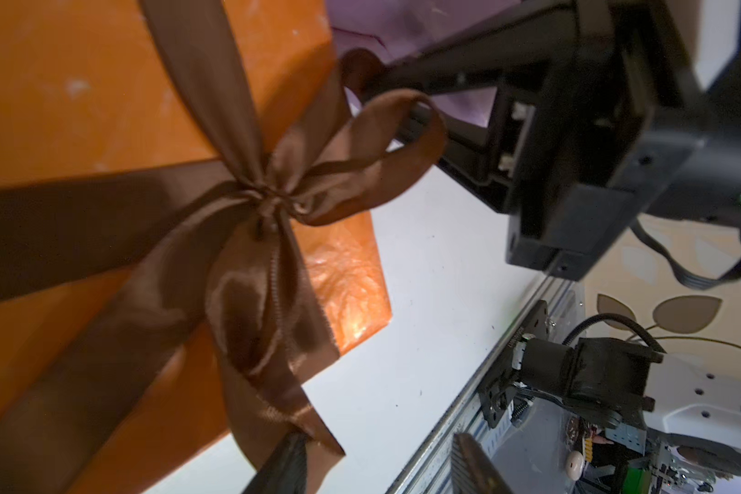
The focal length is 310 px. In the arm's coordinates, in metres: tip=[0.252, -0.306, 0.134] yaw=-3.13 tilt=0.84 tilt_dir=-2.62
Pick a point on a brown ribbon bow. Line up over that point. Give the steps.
Brown ribbon bow: pixel (269, 200)
Where the gripper would land: (310, 402)
Error right in the picture ~ -0.018 m
Error up in the picture ~ 0.073 m
Picture right, in the arm's axes = (cos(yaw), sin(yaw)) = (cos(-3.13), sin(-3.13)) = (-1.000, -0.012)
Picture up, in the arm's axes = (-sin(yaw), cos(yaw)) = (0.012, -1.000)
Move = error right * picture right + error up * picture up = -0.018 * (-1.000, -0.012) + 0.073 * (0.012, -1.000) = (0.019, -0.073) m
New position = tip + move = (0.252, -0.306) + (0.019, -0.073) = (0.271, -0.379) m
Length of the move = sqrt(0.019**2 + (-0.073)**2) = 0.075 m
Lined up before moving (within 0.02 m)? 0.075 >= 0.02, so no
